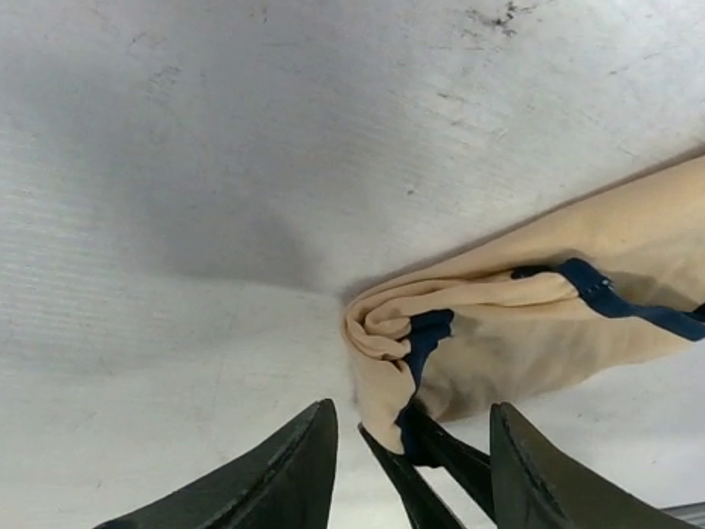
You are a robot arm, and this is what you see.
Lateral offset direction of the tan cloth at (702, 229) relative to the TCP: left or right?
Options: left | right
right
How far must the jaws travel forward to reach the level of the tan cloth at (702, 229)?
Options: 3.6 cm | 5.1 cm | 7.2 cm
7.2 cm
